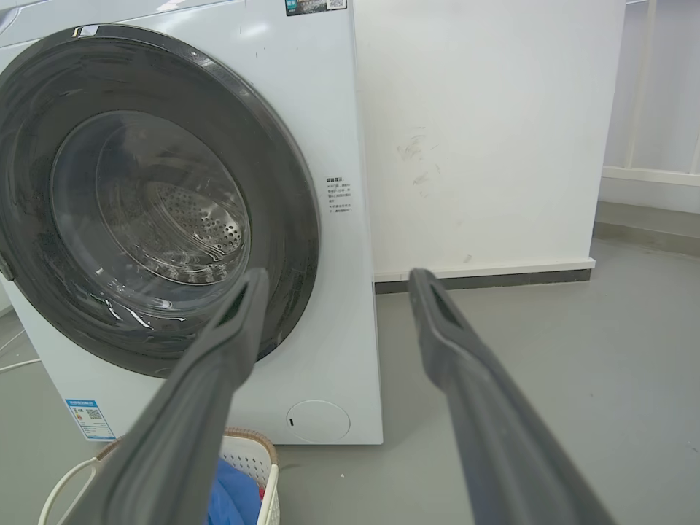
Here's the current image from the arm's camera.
(1) Find the distance between the door located at 13,176 and the spot at 405,148.
Solution: Measured in 3D, the distance from the door located at 13,176 to the spot at 405,148 is 85.1 cm.
(2) Looking at this photo, what's the depth of the door located at 13,176?
Solution: The camera sees the door located at 13,176 at a depth of 45.3 cm.
(3) What's the camera depth reading for the spot at 588,275?
Solution: The spot at 588,275 is at a depth of 115.8 cm.
(4) Relative to the camera, is the spot at 405,148 farther off than the spot at 126,34? Write 1 for yes and 0 for no.
Solution: 1
(5) From where the camera sits, does the spot at 47,33 lie nearer than the spot at 480,142? Write 1 for yes and 0 for no.
Solution: 1
